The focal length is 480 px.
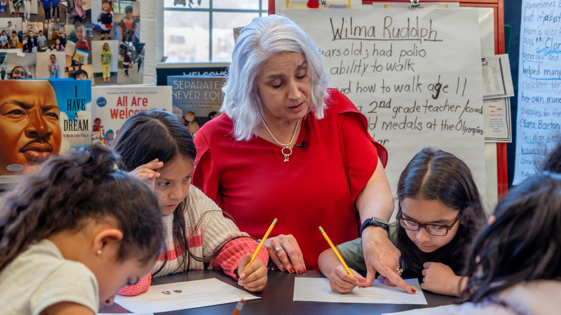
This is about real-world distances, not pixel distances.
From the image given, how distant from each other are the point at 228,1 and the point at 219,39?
252 millimetres

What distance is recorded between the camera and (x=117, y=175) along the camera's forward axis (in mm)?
858

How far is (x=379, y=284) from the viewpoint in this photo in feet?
4.35

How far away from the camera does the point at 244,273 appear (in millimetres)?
1249

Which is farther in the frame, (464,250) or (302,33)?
(302,33)

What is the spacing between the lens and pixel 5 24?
7.38ft

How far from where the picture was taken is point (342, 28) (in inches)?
92.2

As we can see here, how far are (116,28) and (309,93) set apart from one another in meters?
1.34

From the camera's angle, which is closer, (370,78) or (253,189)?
(253,189)

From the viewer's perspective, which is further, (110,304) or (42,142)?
(42,142)

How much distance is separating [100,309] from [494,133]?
79.9 inches

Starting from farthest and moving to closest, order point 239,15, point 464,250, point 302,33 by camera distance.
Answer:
point 239,15 > point 302,33 > point 464,250

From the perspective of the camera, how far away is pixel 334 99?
1818mm

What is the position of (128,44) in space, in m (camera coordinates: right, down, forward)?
(-0.81, -0.60, 2.53)

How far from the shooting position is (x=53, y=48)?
2352 mm

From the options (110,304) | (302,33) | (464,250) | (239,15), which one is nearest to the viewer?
(110,304)

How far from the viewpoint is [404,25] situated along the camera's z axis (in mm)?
2348

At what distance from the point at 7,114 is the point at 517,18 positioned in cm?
280

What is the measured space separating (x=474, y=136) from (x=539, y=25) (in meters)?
0.92

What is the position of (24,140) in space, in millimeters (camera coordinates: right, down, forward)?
(-1005, -66, 1867)

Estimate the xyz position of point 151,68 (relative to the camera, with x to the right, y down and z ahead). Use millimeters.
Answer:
(-728, -504, 2674)

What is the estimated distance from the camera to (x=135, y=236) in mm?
814

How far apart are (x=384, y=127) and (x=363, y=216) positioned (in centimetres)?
91
